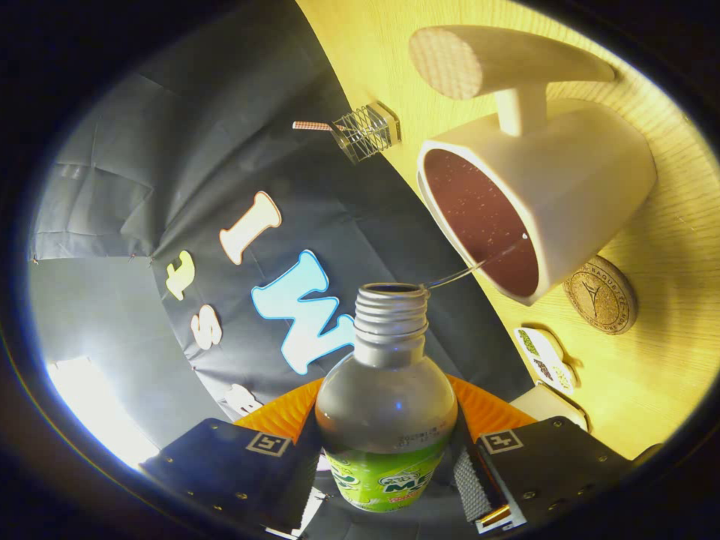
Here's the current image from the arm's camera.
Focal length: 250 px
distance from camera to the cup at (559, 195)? 1.7 inches
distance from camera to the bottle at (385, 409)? 3.1 inches
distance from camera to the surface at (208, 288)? 34.3 inches
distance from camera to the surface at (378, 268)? 25.6 inches
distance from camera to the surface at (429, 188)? 4.4 inches
